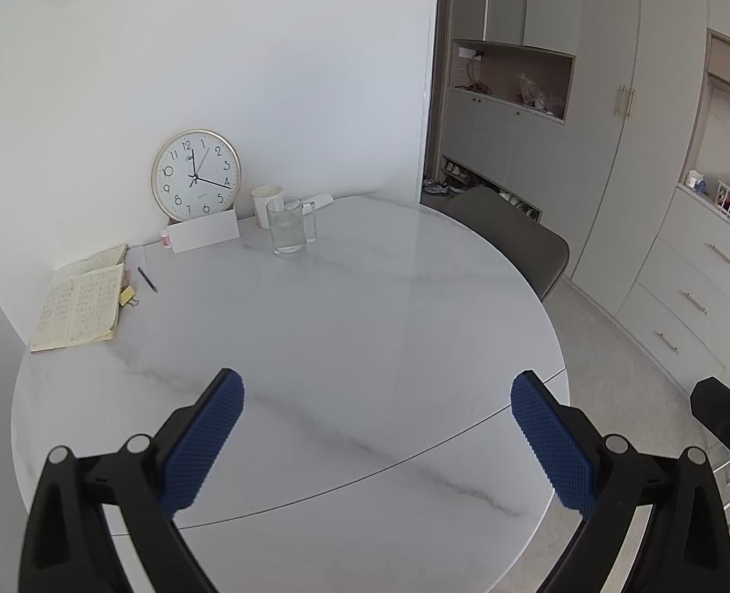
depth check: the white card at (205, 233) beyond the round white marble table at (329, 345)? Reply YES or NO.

YES

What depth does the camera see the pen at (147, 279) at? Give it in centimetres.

70.3

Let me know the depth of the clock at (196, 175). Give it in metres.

0.755

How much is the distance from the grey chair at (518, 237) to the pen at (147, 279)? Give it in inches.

37.6

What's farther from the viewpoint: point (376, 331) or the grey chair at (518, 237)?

grey chair at (518, 237)

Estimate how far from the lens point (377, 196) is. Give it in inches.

41.4

